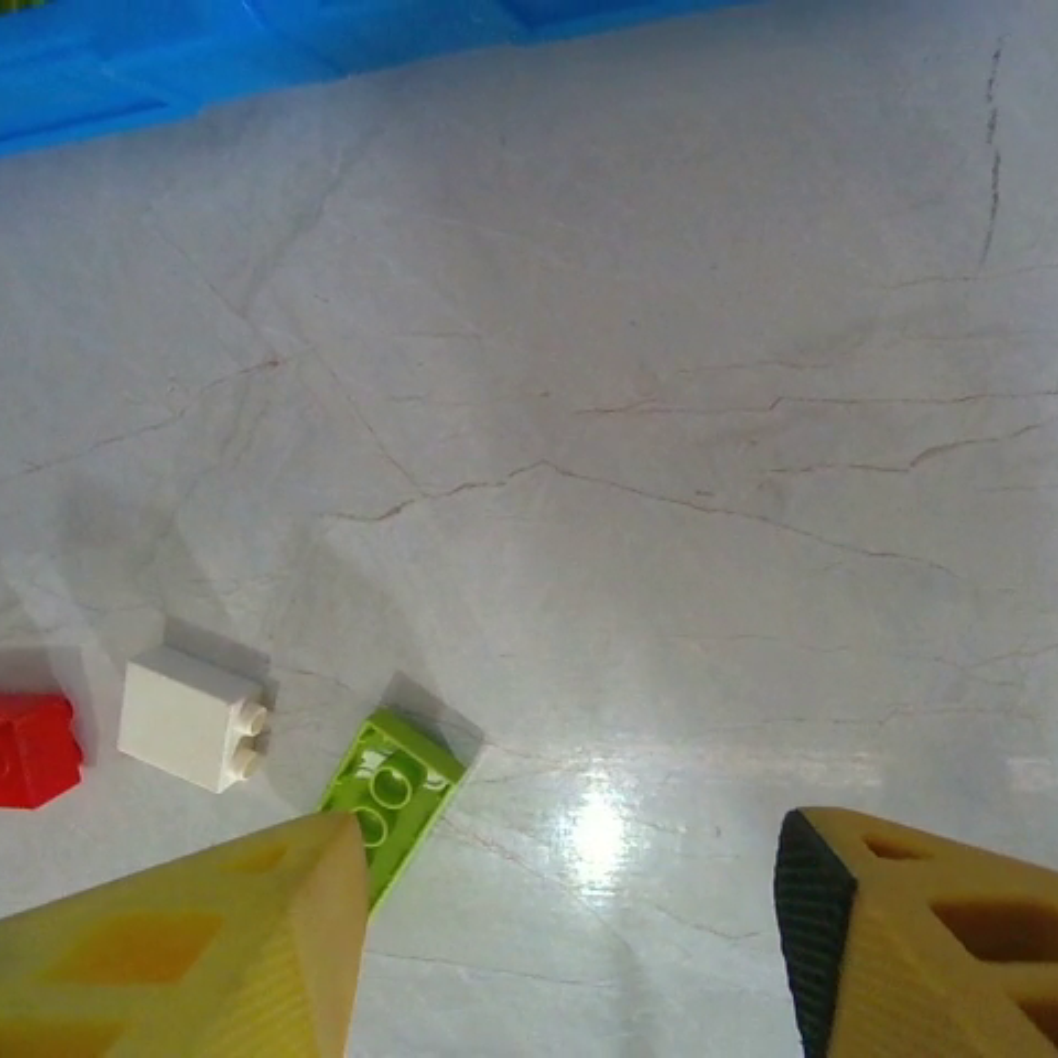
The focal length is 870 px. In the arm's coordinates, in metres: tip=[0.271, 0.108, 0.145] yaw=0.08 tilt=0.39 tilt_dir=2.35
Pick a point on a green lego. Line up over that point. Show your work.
Green lego: pixel (395, 781)
Spot straight below the gripper: (705, 586)
Offset right in the image: about -0.088 m
Offset up in the image: about -0.060 m
Image right, in the arm's axes = (cos(yaw), sin(yaw)) = (cos(0.08), sin(0.08)) = (0.997, 0.080)
Image up, in the arm's axes = (-sin(yaw), cos(yaw)) = (-0.080, 0.997)
Move = offset right * image right + offset up * image up = -0.088 * (0.997, 0.080) + (-0.060) * (-0.080, 0.997) = (-0.083, -0.067) m
Goal = tip + move = (0.271, 0.108) + (-0.083, -0.067) = (0.188, 0.041) m
Length of the move = sqrt((-0.083)^2 + (-0.067)^2) = 0.107 m
Already lined up (within 0.02 m)? 0.107 >= 0.02, so no
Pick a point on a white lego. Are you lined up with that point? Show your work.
White lego: pixel (195, 717)
Spot straight below the gripper: (705, 586)
Offset right in the image: about -0.149 m
Offset up in the image: about -0.044 m
Image right, in the arm's axes = (cos(yaw), sin(yaw)) = (cos(0.08), sin(0.08)) = (0.997, 0.080)
Image up, in the arm's axes = (-sin(yaw), cos(yaw)) = (-0.080, 0.997)
Move = offset right * image right + offset up * image up = -0.149 * (0.997, 0.080) + (-0.044) * (-0.080, 0.997) = (-0.145, -0.056) m
Goal = tip + move = (0.271, 0.108) + (-0.145, -0.056) = (0.126, 0.052) m
Length of the move = sqrt((-0.145)^2 + (-0.056)^2) = 0.155 m
Lined up (within 0.02 m)? 0.155 >= 0.02, so no
